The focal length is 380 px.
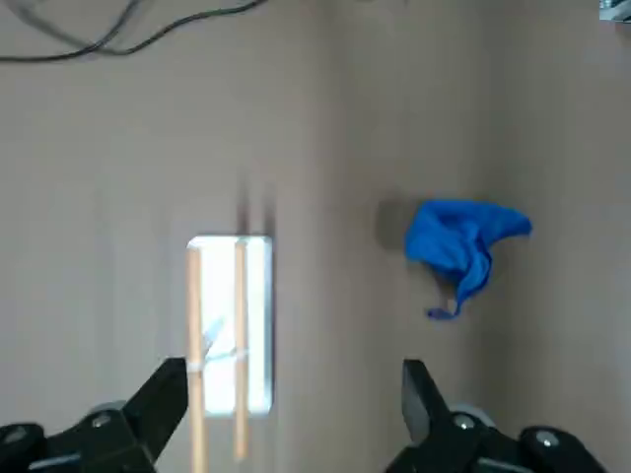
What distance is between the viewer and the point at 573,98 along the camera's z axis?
49.7cm

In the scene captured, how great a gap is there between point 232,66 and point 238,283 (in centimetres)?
27.1

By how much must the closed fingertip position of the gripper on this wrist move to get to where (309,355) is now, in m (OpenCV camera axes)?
(-0.002, 0.100, 0.351)

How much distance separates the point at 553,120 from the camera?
499 mm

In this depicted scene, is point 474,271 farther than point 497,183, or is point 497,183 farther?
point 497,183

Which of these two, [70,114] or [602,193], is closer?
[70,114]

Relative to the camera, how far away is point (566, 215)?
51.0 cm

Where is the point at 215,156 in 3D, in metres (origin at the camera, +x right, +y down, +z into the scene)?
(-0.128, -0.108, 0.479)

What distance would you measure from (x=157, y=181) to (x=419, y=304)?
0.374 m

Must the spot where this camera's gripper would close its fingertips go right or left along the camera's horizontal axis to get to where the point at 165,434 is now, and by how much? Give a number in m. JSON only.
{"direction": "left", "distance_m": 0.040}

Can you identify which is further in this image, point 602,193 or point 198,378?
point 602,193

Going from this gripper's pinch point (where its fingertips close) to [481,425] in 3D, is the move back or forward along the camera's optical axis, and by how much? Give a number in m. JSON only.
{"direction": "back", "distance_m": 0.061}

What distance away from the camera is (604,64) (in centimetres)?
49.6

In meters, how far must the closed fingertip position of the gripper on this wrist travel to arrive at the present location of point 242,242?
0.344

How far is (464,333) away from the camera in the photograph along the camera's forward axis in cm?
51.6

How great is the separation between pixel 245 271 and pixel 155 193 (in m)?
0.150

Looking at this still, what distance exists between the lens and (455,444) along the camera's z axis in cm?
8.7

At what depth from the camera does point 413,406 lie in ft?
0.397

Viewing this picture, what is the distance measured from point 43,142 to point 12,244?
13.5cm

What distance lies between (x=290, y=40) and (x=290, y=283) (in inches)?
12.00

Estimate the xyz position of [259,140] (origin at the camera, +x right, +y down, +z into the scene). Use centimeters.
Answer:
(-7.2, -12.8, 48.1)

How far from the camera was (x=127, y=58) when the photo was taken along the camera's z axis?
464 mm

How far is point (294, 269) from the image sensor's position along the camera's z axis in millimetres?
497

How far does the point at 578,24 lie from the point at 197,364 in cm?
63.9

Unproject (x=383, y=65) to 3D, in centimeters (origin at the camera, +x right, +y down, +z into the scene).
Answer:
(8.3, -22.3, 48.1)
